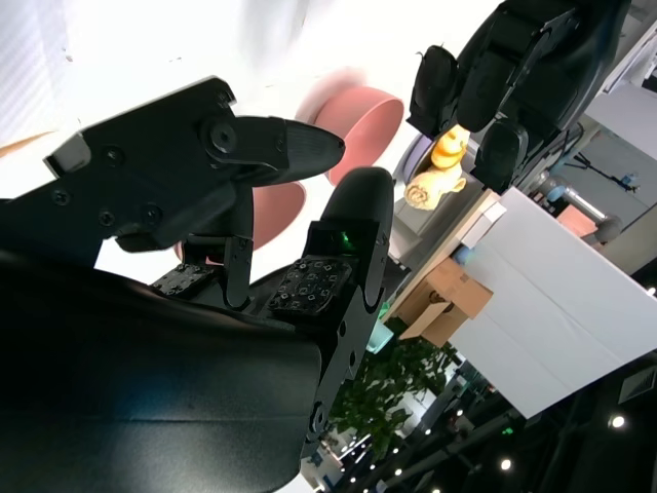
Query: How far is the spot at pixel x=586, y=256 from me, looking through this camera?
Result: 2.01 m
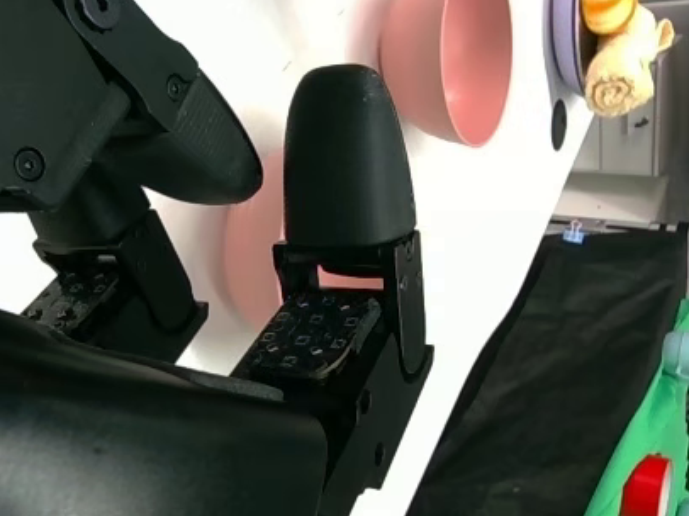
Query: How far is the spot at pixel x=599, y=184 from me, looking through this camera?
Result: 2.02 m
